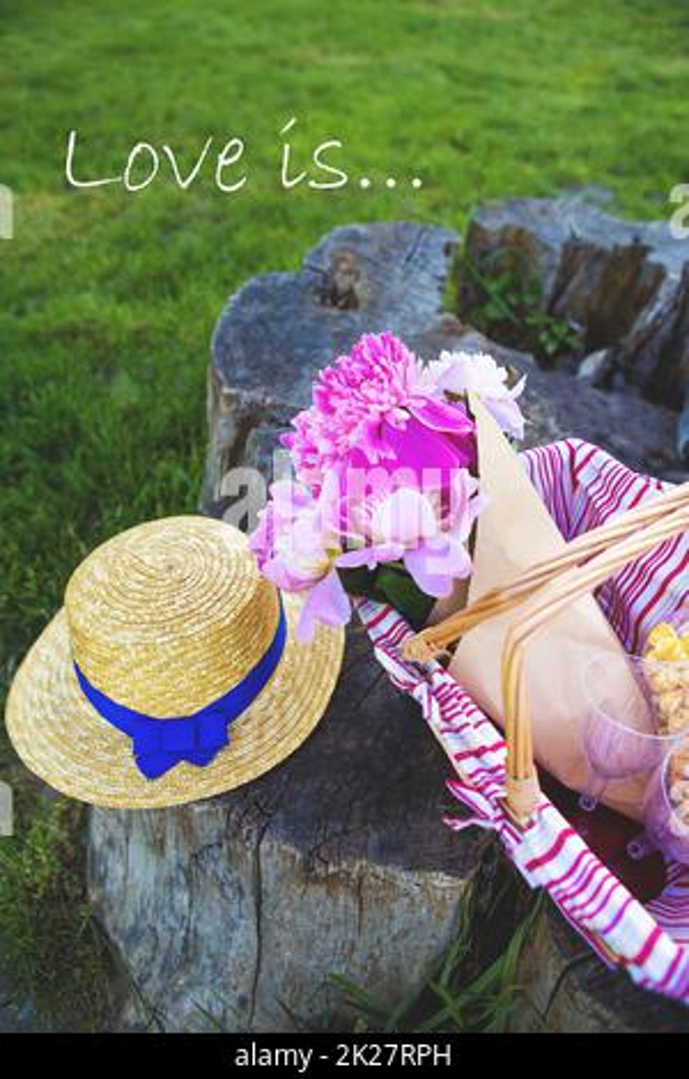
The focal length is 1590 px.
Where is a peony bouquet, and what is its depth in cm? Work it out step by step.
Position in the image: (382, 480)
Endpoints: (302, 637), (448, 354)
Span in pixels = √((448 - 302)² + (637 - 354)²) = 318 px
True span ≈ 25.6 cm
Distance from the camera = focal length · true span / span in pixels = 1590 · 25.6 / 318 = 128.0 cm
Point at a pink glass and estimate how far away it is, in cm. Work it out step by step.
Position in the image: (618, 726)
Endpoints: (591, 809), (623, 657)
Span in pixels = √((623 - 591)² + (809 - 657)²) = 155 px
True span ≈ 13.3 cm
Distance from the camera = focal length · true span / span in pixels = 1590 · 13.3 / 155 = 136.4 cm
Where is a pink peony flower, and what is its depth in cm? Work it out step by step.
Position in the image: (380, 416)
Endpoints: (295, 418), (469, 418)
Span in pixels = 469 - 295 = 174 px
True span ≈ 14.0 cm
Distance from the camera = focal length · true span / span in pixels = 1590 · 14.0 / 174 = 127.9 cm
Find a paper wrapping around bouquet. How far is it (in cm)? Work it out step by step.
Position in the image: (547, 648)
Endpoints: (474, 400), (616, 809)
Span in pixels = √((616 - 474)² + (809 - 400)²) = 433 px
True span ≈ 37.3 cm
Distance from the camera = focal length · true span / span in pixels = 1590 · 37.3 / 433 = 137.0 cm
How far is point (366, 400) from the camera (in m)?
1.267
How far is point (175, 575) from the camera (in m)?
1.492
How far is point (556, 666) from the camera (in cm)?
137.2
